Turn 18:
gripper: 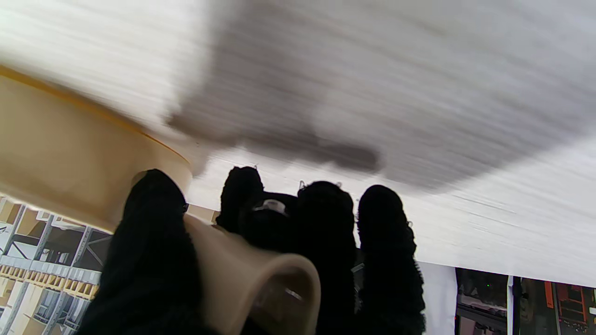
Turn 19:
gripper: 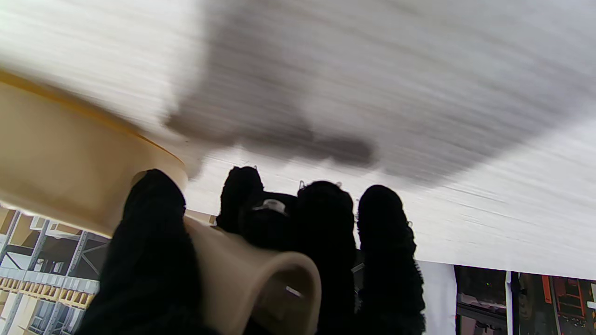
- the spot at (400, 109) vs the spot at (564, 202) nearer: spot at (400, 109)
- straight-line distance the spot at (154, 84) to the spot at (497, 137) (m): 0.111
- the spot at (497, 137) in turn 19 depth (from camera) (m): 0.073
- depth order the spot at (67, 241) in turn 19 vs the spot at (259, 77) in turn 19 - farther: spot at (67, 241) in turn 19
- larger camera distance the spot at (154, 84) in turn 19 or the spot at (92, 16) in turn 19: spot at (154, 84) in turn 19
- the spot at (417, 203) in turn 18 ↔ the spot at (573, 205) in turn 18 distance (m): 0.061
